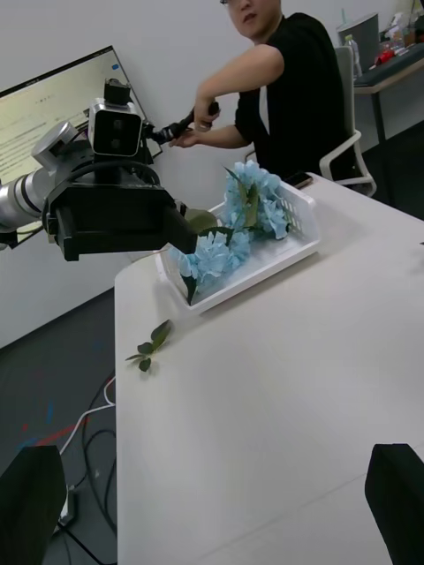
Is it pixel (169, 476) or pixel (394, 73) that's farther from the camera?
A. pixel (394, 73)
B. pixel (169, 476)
A
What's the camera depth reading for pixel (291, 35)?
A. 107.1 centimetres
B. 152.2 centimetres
A
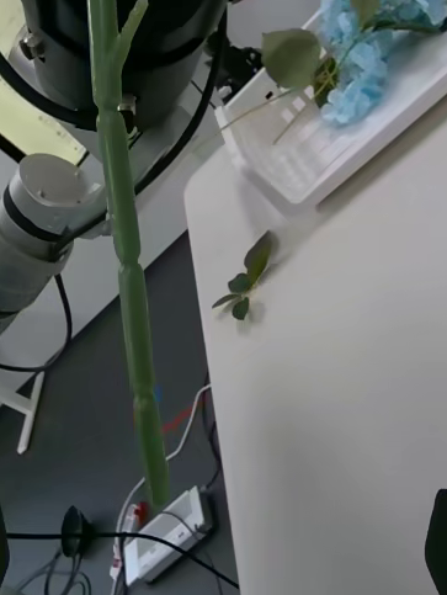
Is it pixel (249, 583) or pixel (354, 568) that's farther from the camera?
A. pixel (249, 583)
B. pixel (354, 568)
A
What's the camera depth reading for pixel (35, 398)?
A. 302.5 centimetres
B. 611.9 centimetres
A
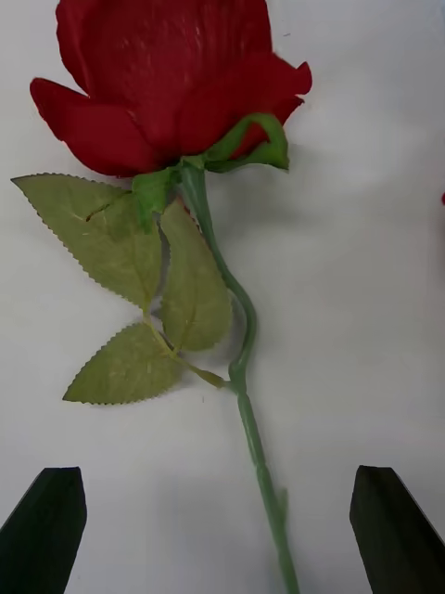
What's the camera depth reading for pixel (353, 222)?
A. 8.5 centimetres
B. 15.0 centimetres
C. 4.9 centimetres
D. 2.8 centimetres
B
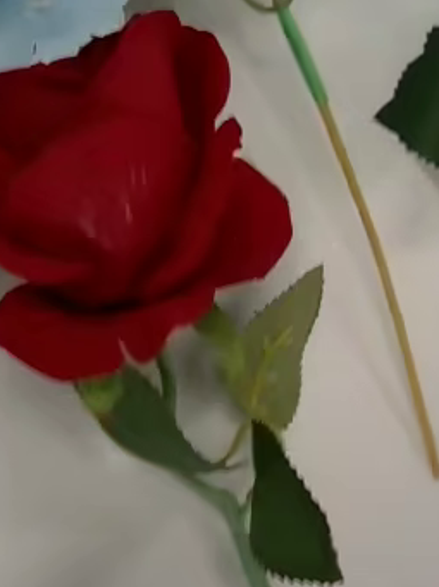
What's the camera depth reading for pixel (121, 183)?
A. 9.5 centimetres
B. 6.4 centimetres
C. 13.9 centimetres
C
